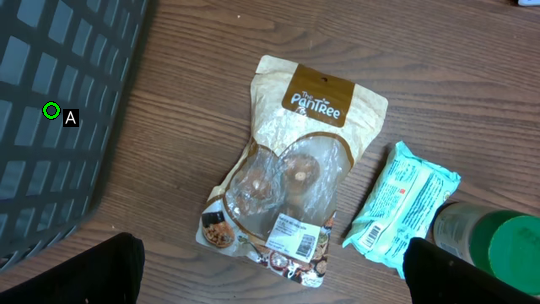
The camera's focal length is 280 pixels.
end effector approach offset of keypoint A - 0.111 m
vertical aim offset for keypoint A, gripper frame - up by 0.016 m
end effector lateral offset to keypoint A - left by 0.153 m
